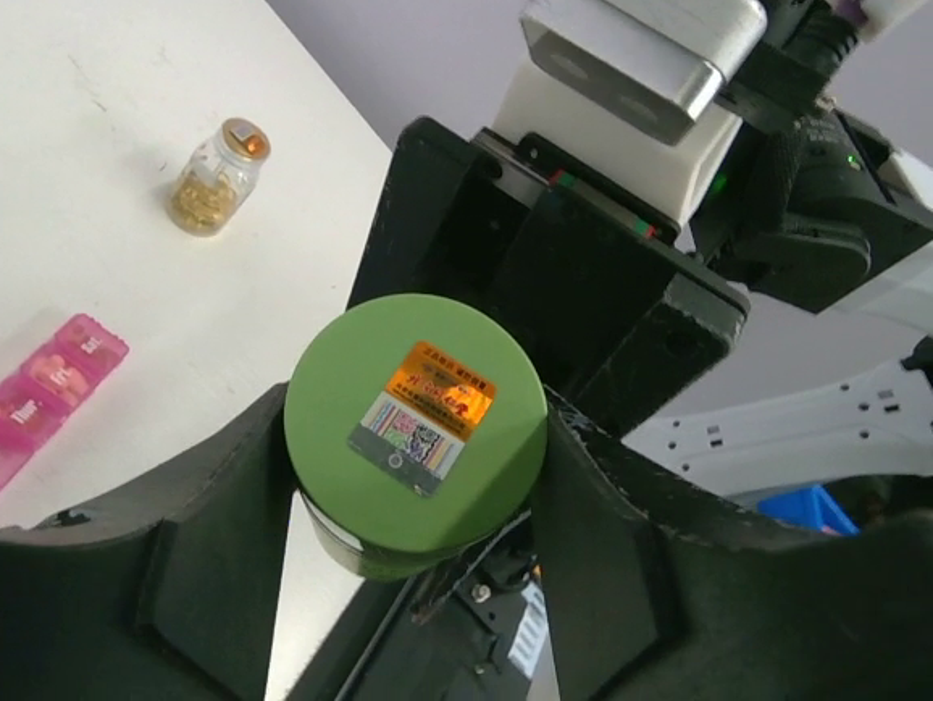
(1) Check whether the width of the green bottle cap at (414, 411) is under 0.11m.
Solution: Yes.
